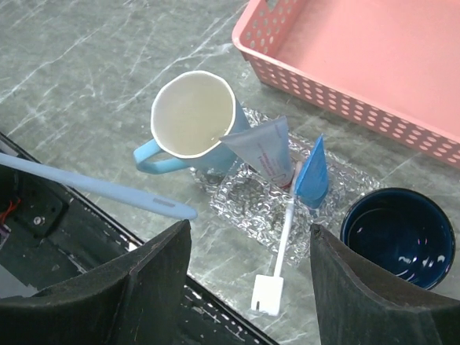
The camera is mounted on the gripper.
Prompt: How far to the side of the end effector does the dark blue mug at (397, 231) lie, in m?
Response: 0.146 metres right

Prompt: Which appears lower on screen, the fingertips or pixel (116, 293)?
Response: pixel (116, 293)

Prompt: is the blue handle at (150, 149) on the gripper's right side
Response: nope

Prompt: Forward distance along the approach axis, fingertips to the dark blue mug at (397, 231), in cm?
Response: 11.0 centimetres

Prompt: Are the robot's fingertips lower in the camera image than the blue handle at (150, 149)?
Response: yep

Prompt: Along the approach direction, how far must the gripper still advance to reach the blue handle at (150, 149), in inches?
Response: 5.8 inches

